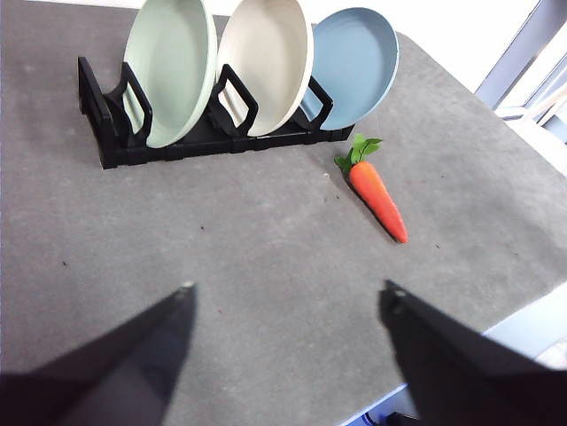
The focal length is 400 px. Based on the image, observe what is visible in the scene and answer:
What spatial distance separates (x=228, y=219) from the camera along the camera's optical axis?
0.503 m

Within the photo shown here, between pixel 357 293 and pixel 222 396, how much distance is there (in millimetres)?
204

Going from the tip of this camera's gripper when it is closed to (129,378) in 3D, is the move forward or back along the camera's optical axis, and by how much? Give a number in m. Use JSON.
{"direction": "back", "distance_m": 0.046}

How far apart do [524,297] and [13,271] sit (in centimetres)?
64.9

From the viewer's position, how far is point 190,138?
1.866ft

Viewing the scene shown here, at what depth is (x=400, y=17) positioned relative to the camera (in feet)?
3.893

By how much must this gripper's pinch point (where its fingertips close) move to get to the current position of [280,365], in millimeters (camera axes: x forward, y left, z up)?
(271, 10, -125)

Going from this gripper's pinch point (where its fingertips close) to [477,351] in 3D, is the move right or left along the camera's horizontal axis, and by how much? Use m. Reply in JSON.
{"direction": "right", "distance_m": 0.040}

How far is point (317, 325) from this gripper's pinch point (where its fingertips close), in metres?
0.329

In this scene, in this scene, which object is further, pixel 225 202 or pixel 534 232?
pixel 534 232

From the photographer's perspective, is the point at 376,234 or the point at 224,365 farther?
the point at 376,234

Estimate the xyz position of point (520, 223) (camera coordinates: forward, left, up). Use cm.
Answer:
(73.0, -41.5, -1.7)

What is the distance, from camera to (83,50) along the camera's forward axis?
63.1 centimetres

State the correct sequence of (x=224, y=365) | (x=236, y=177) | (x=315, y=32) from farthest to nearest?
(x=315, y=32)
(x=236, y=177)
(x=224, y=365)

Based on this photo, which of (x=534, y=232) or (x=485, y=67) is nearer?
(x=534, y=232)

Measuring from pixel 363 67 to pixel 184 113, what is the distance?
0.317 metres

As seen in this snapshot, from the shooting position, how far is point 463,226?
665 millimetres

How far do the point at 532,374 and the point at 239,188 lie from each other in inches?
19.52

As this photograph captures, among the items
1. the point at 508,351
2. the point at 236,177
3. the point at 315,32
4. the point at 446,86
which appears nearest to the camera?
the point at 508,351

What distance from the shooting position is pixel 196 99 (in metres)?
0.481

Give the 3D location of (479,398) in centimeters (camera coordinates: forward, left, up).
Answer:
(7.9, -3.7, -3.6)

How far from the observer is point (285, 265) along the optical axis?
484mm

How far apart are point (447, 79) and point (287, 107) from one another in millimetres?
714

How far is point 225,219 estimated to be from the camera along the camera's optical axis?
502mm

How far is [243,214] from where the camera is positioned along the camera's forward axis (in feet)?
1.697

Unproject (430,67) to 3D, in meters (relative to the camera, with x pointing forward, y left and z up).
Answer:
(1.089, -0.377, 0.395)

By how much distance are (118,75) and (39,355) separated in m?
0.436
